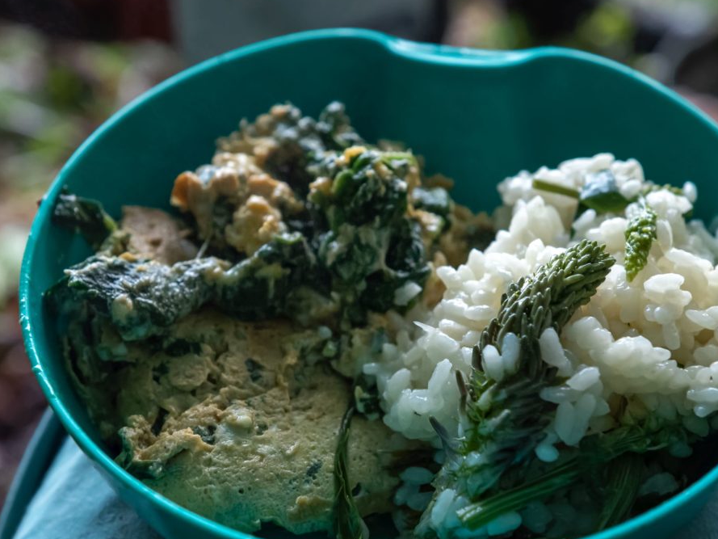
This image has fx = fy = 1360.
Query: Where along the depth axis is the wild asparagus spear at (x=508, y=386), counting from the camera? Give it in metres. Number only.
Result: 0.245
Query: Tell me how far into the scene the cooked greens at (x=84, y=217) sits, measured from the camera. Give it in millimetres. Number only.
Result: 280
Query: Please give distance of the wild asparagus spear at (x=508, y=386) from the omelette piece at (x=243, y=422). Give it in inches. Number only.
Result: 2.1
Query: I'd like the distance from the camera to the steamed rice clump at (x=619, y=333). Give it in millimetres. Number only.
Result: 259
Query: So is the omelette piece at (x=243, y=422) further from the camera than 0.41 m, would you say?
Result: No
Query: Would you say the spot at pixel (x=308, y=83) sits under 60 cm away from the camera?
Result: Yes
